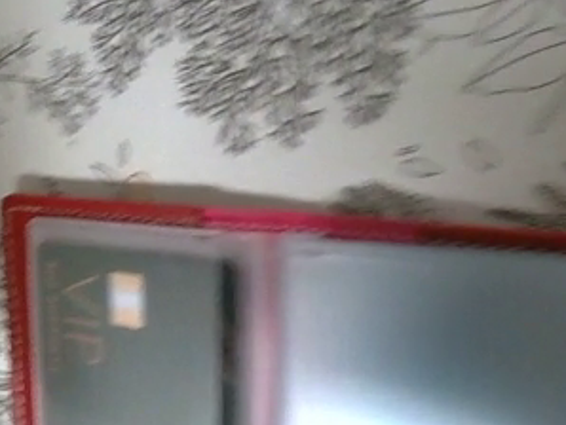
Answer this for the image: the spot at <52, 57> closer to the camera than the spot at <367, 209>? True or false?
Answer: false
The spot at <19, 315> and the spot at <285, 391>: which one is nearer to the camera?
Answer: the spot at <285, 391>
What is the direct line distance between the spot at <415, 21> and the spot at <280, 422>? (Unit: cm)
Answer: 7.7 cm
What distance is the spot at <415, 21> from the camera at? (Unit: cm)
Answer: 12.2 cm
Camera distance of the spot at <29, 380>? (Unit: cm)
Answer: 17.9 cm
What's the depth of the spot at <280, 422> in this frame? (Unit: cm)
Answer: 14.1 cm
